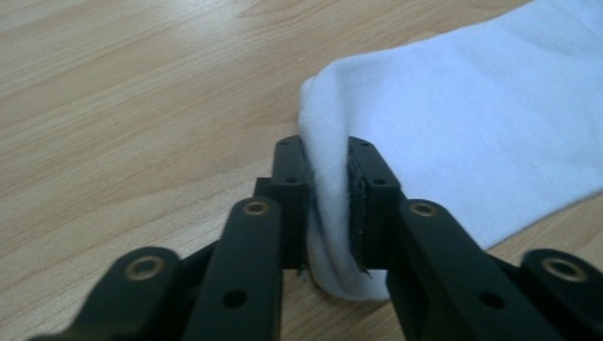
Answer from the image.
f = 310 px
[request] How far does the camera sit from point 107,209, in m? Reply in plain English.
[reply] I'd say 0.109 m.
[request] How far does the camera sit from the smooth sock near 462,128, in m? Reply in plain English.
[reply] I'd say 0.109 m.
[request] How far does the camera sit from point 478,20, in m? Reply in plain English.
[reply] I'd say 0.147 m.
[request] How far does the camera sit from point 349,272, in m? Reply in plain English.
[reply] I'd say 0.086 m.
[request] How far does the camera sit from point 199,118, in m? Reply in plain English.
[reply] I'd say 0.123 m.
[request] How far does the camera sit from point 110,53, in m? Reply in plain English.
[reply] I'd say 0.133 m.
